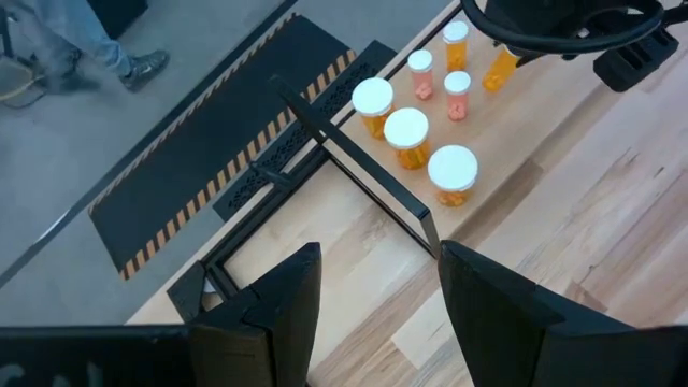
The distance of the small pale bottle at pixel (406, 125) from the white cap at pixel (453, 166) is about 6 cm.
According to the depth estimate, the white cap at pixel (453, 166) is 33 cm from the camera.
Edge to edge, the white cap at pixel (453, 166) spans 4 cm.
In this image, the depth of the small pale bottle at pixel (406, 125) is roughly 35 cm.
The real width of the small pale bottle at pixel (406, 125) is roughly 4 cm.
